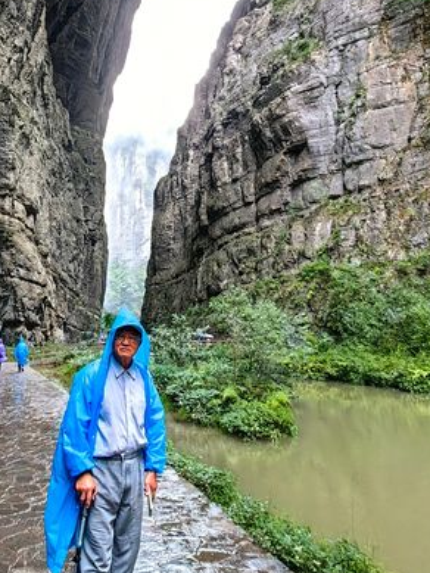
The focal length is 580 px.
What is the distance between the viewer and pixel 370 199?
1837 cm

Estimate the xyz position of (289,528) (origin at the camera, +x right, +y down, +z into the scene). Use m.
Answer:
(0.52, 1.72, 4.88)

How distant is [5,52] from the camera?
20.1 meters

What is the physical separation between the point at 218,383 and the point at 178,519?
242 inches

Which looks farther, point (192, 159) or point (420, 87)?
point (192, 159)

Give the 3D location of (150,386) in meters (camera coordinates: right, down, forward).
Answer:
(-0.33, 0.46, 3.02)

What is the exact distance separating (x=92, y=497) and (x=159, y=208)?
2800 centimetres

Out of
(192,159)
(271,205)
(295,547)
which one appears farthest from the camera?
(192,159)

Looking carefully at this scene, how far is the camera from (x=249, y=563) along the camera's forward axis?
4.28m

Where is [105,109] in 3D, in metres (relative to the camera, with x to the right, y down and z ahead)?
(-8.39, -13.50, 41.69)

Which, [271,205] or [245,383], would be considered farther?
[271,205]

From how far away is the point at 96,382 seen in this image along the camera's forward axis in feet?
9.19

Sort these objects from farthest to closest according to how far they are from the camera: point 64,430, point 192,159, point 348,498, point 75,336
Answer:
point 75,336 > point 192,159 > point 348,498 > point 64,430

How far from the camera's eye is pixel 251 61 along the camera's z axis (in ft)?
79.8

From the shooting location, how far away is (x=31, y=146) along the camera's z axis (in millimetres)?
24459

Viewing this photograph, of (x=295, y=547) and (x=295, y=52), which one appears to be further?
(x=295, y=52)

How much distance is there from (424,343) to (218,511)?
997 centimetres

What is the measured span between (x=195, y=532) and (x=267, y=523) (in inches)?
23.3

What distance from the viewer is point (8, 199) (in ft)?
72.9

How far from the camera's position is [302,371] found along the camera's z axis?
14.4 metres

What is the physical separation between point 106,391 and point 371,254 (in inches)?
623

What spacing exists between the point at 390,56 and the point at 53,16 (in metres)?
18.5

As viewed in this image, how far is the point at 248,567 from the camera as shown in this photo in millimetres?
4207
